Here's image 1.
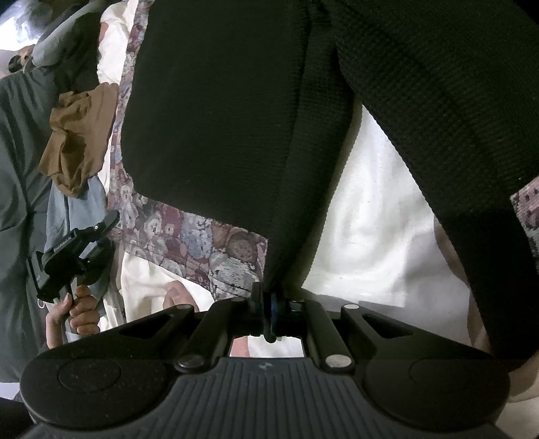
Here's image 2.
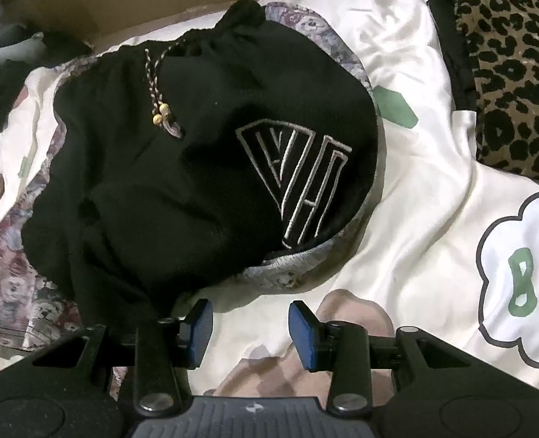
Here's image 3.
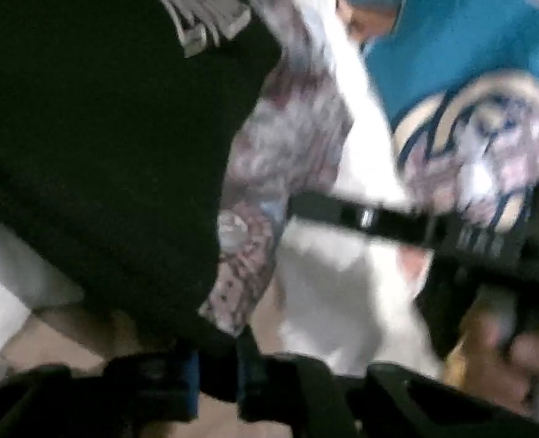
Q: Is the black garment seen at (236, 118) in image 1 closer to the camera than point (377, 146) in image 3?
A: yes
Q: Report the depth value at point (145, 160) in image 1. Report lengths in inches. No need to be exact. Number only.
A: 9
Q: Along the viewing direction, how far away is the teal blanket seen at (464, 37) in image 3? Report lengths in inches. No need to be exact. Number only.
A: 16
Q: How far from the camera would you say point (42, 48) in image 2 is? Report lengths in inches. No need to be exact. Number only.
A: 23
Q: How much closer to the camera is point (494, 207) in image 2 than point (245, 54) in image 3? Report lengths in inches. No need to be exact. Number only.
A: 2
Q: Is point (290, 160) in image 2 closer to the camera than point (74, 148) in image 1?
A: yes
